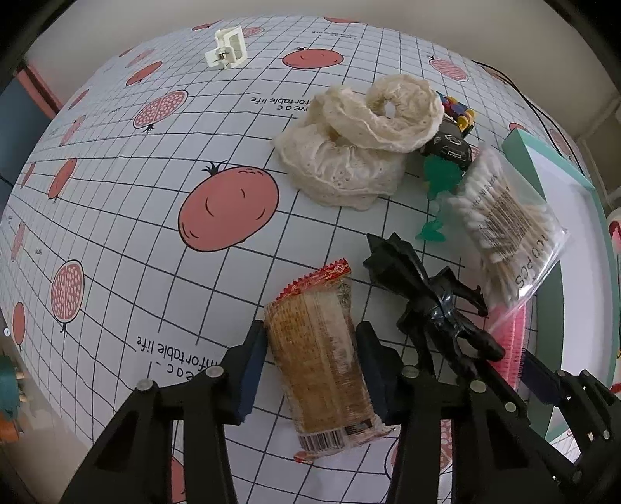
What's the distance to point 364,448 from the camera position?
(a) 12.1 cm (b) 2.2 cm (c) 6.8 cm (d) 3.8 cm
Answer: a
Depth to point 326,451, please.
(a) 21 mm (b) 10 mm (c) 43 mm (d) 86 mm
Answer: d
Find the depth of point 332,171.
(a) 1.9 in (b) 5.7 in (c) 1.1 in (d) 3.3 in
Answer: b
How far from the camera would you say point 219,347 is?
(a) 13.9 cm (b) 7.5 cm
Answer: a
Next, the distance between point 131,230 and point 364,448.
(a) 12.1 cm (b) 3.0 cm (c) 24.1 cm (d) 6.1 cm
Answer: c
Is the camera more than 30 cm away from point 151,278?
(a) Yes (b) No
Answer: b
